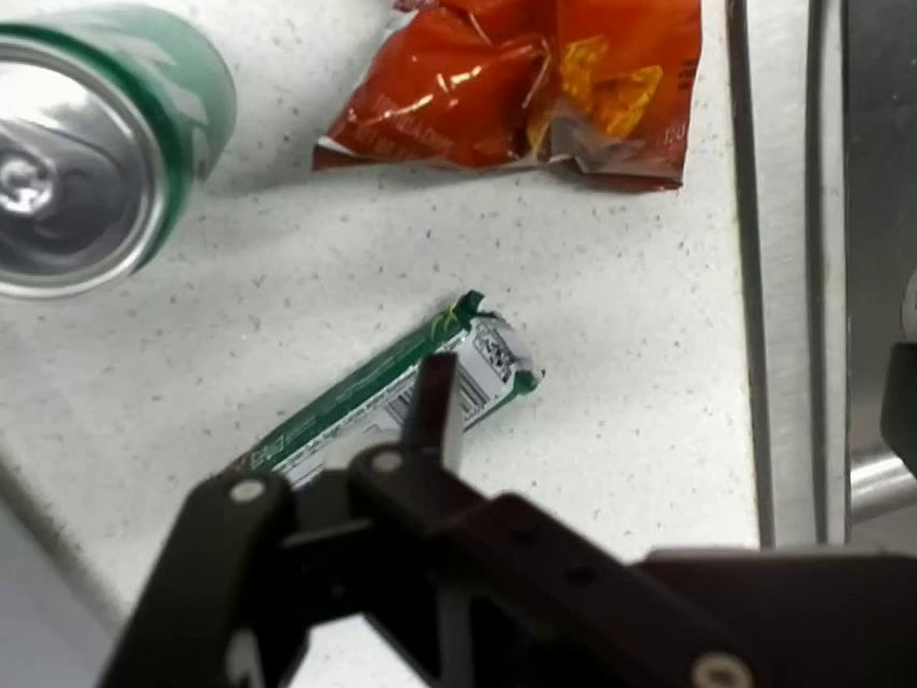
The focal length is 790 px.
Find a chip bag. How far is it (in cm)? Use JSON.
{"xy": [530, 73], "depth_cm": 21.2}
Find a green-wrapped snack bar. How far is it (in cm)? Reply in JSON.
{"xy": [357, 413], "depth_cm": 28.1}
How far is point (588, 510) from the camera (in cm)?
35.2
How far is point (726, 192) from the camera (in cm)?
30.8
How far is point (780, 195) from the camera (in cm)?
31.4
